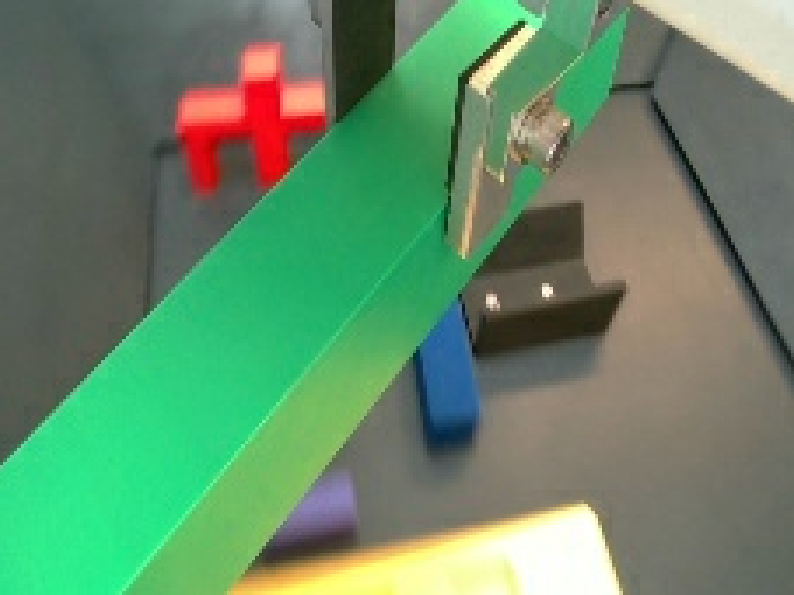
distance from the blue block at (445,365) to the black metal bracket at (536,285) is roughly 124 millimeters
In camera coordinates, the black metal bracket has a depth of 486 millimeters.
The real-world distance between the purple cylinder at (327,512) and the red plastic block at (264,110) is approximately 269 millimeters.
